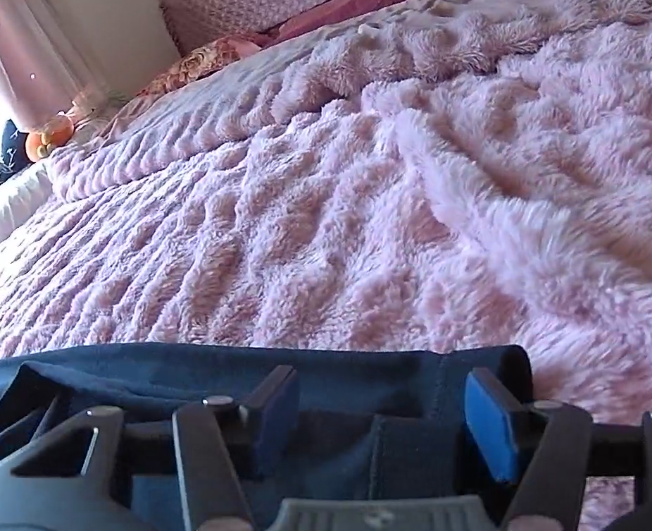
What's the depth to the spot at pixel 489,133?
36.9 cm.
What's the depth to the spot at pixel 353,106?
60.6 cm.
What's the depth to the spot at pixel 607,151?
26.6 cm.
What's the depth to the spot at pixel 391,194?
36.2 cm.
